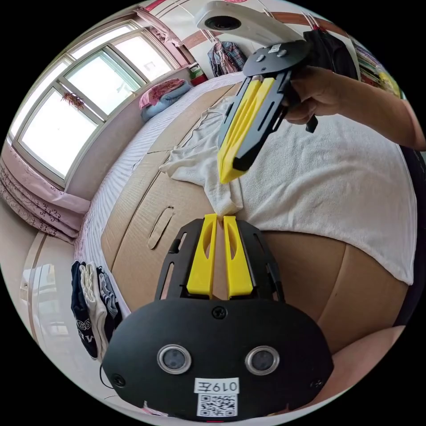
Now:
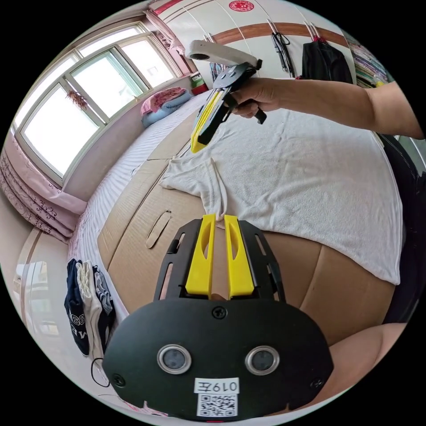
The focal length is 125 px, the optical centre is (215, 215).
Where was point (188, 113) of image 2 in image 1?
[188, 103]
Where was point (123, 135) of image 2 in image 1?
[123, 131]
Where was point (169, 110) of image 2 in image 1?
[168, 102]
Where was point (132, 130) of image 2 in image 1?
[132, 125]
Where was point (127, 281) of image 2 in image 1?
[131, 284]
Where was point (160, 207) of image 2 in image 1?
[161, 202]
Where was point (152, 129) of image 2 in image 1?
[152, 122]
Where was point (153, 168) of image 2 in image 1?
[153, 161]
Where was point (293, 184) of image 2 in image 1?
[312, 174]
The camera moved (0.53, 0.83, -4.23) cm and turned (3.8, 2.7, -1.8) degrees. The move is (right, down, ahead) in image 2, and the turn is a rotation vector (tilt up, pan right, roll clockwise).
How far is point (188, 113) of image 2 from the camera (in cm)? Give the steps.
In image 1: (188, 103)
Lens distortion: too large to triangulate
Depth by eye ≈ 95.6 cm
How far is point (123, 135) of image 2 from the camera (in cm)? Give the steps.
In image 1: (123, 131)
Lens distortion: too large to triangulate
Depth by eye ≈ 143.0 cm
